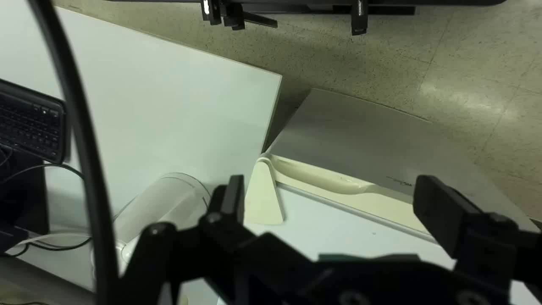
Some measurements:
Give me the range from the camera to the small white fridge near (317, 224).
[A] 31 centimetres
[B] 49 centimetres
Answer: B
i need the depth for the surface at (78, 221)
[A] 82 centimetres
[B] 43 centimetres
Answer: A
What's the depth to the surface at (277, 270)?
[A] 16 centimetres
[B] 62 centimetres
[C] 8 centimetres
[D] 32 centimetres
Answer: C
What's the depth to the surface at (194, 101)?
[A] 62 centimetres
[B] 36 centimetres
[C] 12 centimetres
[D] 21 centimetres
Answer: A
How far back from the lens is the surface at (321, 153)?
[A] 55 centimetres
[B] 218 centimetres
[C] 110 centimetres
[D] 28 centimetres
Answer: A
